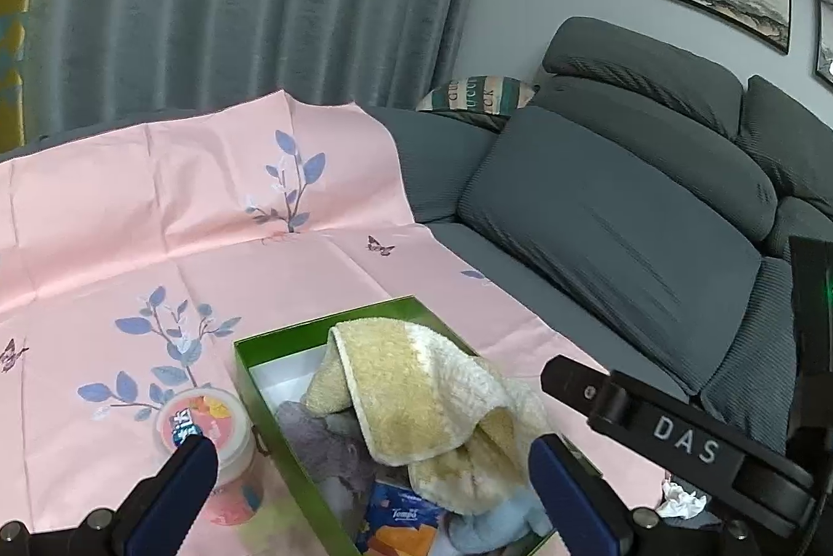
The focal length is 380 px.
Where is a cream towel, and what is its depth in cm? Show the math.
Location: (433, 407)
Endpoints: (394, 465), (460, 350)
Size in pixels = sqrt((460 - 394)^2 + (465 - 350)^2) = 133 px
Real size: about 8.4 cm
Depth = focal length * real size / size in pixels = 380 * 8.4 / 133 = 24.0 cm
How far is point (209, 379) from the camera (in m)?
0.35
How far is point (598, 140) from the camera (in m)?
0.64
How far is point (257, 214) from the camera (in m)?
0.57
